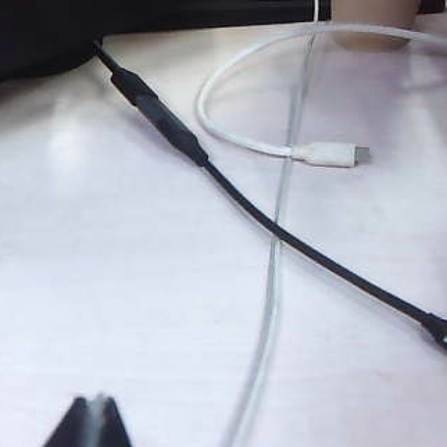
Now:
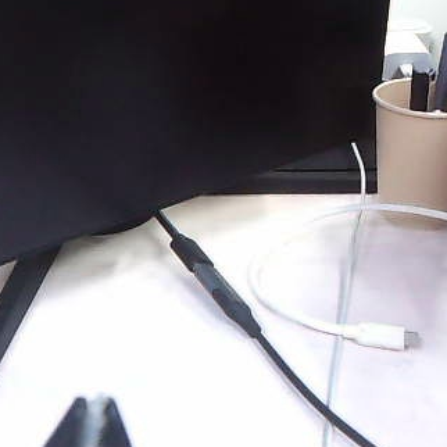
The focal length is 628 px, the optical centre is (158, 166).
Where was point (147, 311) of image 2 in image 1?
[89, 148]
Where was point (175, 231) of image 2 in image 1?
[116, 65]
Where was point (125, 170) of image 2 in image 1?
out of view
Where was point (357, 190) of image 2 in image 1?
[309, 18]
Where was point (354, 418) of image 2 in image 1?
[302, 232]
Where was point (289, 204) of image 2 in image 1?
[238, 36]
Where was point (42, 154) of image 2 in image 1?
out of view
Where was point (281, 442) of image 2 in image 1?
[227, 259]
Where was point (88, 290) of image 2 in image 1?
[25, 132]
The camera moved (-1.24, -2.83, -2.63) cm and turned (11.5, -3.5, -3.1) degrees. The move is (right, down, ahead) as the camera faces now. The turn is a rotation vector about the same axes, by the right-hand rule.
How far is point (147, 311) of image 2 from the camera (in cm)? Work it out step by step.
Match in image 1: (89, 148)
Lens distortion: small
Corrected for the turn = (89, 148) rotated by (-11.5, 3.5, 3.1) degrees = (125, 272)
Shift in y = 272 − 311 = -39 px
Pixels from centre = 272 − 166 = 106 px
Depth = (focal length × move down − pixels from centre × move ahead) / shift = (628 × (-2.83) − 106 × (-2.63)) / (-39) = (-1777.24 − (-278.78)) / (-39) = -1498.46 / (-39) = 38.4 cm
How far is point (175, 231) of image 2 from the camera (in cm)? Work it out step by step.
Match in image 1: (116, 65)
Lens distortion: small
Corrected for the turn = (116, 65) rotated by (-11.5, 3.5, 3.1) degrees = (157, 191)
Shift in y = 191 − 231 = -40 px
Pixels from centre = 191 − 166 = 25 px
Depth = (focal length × move down − pixels from centre × move ahead) / shift = (628 × (-2.83) − 25 × (-2.63)) / (-40) = (-1777.24 − (-65.75)) / (-40) = -1711.49 / (-40) = 42.8 cm
